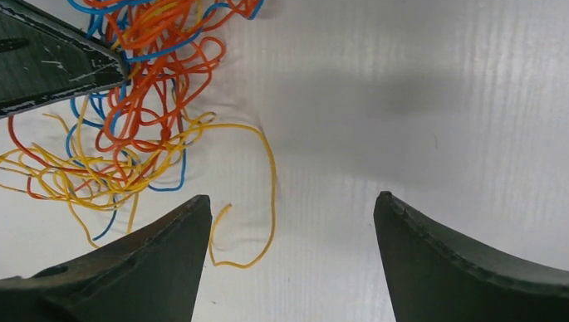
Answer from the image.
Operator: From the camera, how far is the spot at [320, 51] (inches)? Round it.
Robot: 7 inches, roughly.
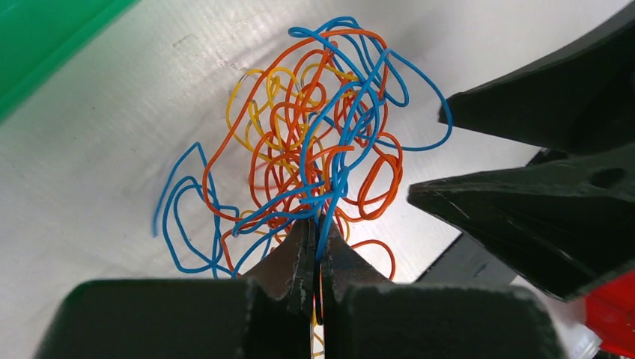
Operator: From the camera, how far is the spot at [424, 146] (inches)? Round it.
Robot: 10 inches, roughly.
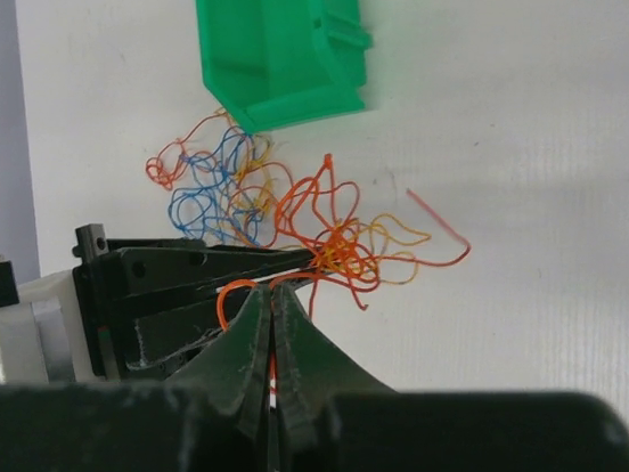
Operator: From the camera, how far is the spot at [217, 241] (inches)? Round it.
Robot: 21 inches, roughly.
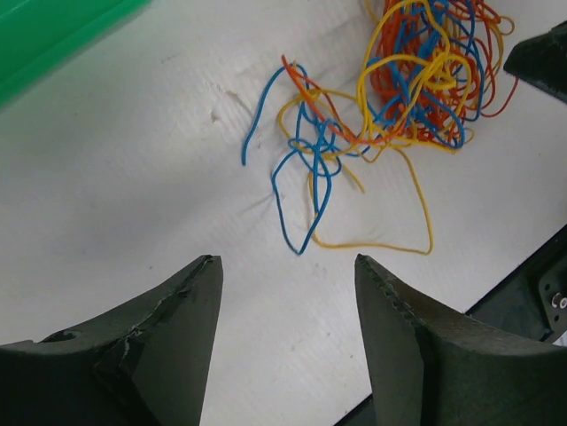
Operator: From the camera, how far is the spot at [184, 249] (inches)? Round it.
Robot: 9 inches, roughly.
